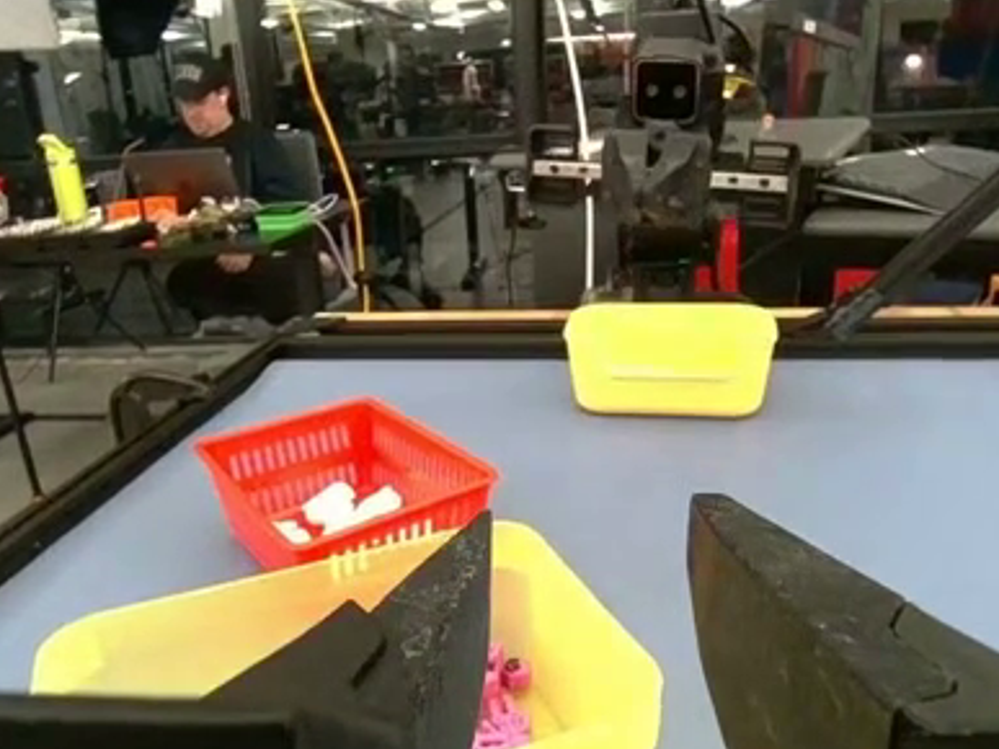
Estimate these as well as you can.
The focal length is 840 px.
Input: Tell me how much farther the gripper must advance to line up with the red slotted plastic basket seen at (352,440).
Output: Approximately 38.8 centimeters.
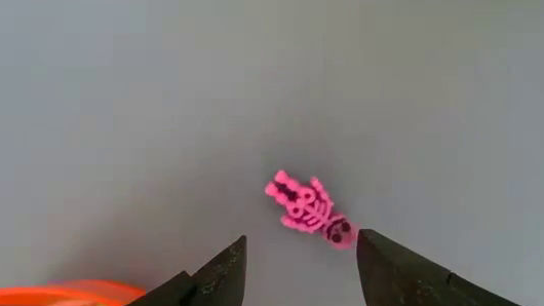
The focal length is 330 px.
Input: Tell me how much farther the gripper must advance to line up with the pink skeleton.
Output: Approximately 0.6 centimeters.
